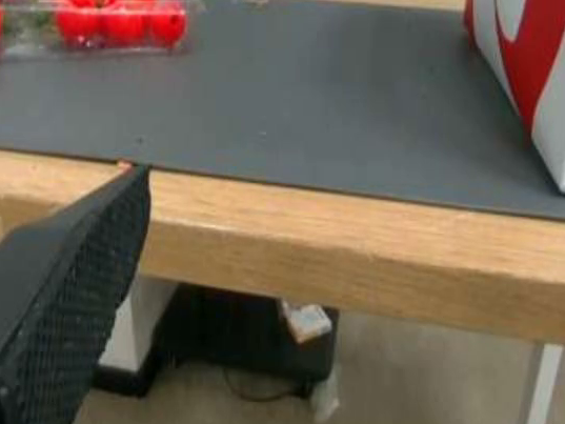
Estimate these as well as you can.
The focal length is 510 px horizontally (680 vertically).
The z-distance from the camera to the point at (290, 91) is 0.328 m.
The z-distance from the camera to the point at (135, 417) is 1.179 m.
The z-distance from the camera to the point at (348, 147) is 0.256 m.
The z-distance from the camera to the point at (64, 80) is 0.335 m.
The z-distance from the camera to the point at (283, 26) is 0.468 m.
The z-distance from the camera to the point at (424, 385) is 1.236 m.
